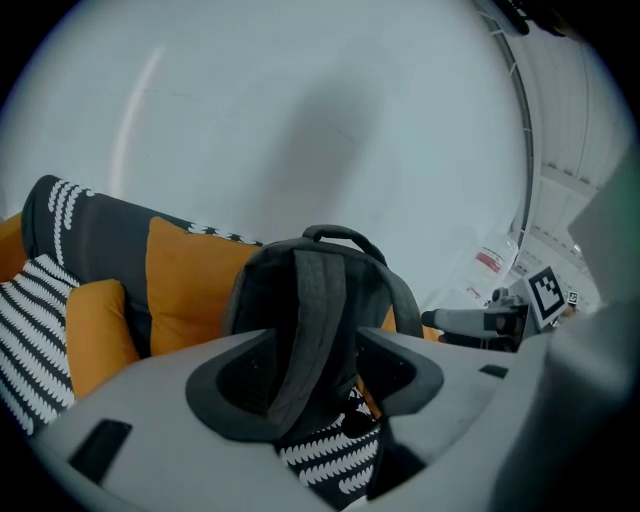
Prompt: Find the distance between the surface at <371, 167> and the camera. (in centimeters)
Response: 40.8 cm from the camera.

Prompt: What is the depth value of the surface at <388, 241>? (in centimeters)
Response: Looks like 58.3 cm.

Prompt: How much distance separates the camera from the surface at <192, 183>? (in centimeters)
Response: 28.4 cm.

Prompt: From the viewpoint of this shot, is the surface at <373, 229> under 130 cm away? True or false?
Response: true

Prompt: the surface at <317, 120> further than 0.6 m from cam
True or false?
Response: false

